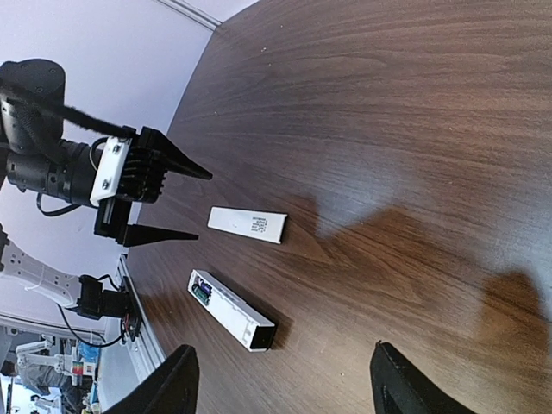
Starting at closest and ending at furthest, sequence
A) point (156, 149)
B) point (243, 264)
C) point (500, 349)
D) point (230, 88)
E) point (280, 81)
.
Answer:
point (500, 349), point (156, 149), point (243, 264), point (280, 81), point (230, 88)

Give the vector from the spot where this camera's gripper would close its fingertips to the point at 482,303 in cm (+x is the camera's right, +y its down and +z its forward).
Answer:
(11.9, 0.4, 4.7)

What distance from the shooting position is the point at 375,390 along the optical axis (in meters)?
0.086

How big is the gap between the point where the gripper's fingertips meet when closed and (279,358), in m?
0.173

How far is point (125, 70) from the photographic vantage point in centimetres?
65.1

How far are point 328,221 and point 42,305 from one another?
2.861 feet

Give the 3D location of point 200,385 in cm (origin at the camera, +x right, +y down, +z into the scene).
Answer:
(-10.3, 23.3, 32.0)

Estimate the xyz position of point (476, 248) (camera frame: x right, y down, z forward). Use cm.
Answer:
(12.1, 2.7, 15.1)

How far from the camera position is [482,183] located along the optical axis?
157 mm

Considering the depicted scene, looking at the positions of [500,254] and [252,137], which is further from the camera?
[252,137]

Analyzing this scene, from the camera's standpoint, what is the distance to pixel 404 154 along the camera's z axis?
20.7cm

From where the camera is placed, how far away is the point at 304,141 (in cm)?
29.7

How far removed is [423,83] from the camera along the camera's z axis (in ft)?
0.677

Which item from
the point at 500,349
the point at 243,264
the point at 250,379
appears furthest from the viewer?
the point at 243,264

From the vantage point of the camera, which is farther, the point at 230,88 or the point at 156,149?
the point at 230,88

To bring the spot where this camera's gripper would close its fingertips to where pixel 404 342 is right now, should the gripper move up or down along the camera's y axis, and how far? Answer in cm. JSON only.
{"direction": "down", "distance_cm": 3.7}

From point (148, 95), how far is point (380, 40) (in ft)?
2.174

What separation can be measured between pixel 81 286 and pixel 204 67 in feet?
1.878

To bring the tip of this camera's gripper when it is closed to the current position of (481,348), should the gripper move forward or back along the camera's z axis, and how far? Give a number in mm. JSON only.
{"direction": "forward", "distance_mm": 38}

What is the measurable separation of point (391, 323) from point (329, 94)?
0.226 meters

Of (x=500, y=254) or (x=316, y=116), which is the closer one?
(x=500, y=254)

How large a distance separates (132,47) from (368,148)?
734 millimetres

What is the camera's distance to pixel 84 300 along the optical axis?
491 millimetres

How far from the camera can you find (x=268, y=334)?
0.250 meters

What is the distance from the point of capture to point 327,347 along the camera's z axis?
0.691ft

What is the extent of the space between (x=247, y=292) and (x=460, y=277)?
0.210 meters

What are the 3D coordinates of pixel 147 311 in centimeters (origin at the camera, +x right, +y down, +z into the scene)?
(-26.2, 21.0, 50.9)
